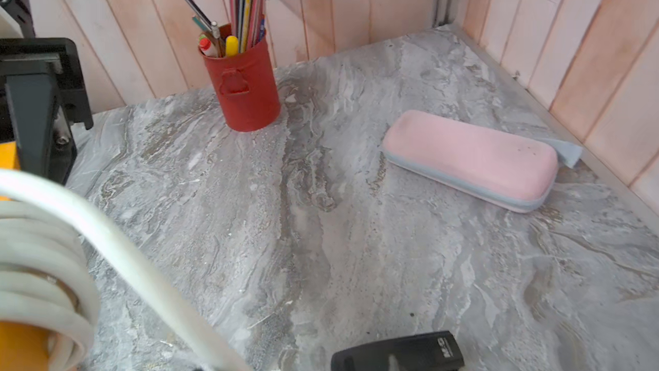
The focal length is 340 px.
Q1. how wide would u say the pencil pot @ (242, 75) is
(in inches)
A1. roughly 3.3 in

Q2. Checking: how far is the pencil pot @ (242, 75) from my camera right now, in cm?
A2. The camera is 45.4 cm from the pencil pot @ (242, 75).

